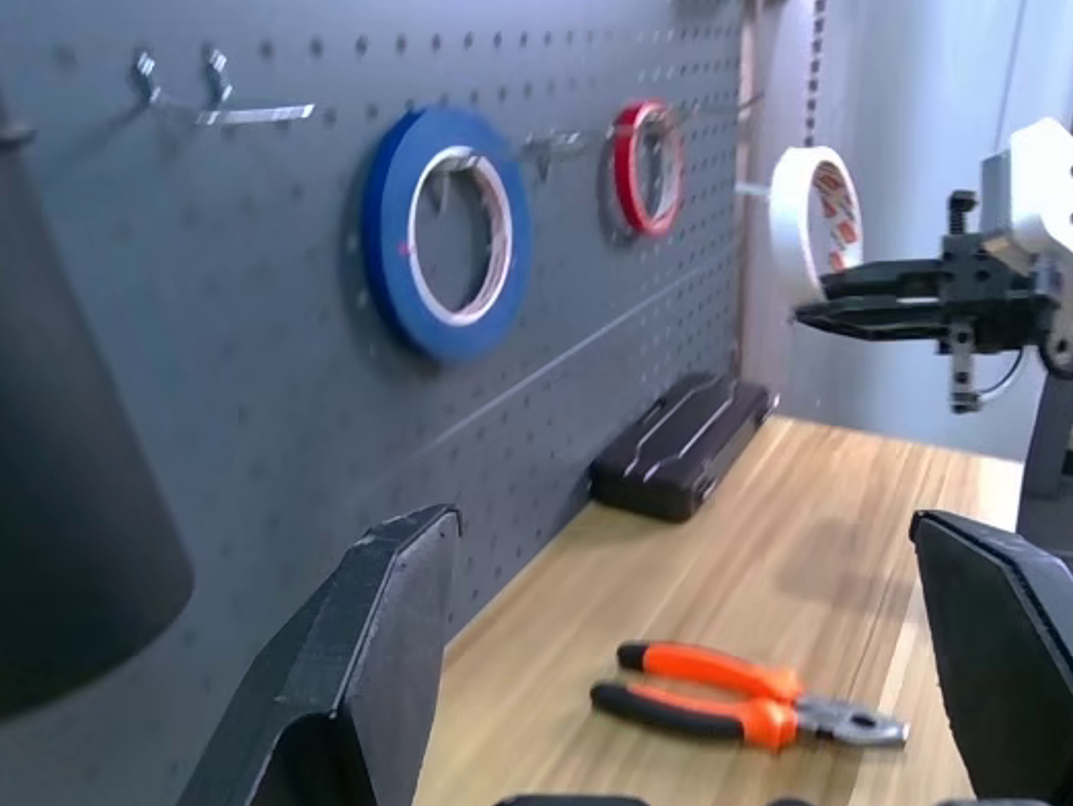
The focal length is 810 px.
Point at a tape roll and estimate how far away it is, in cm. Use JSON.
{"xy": [434, 140], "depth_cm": 36.4}
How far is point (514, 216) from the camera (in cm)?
42.8
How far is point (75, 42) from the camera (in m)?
0.234
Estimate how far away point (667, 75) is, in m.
0.588
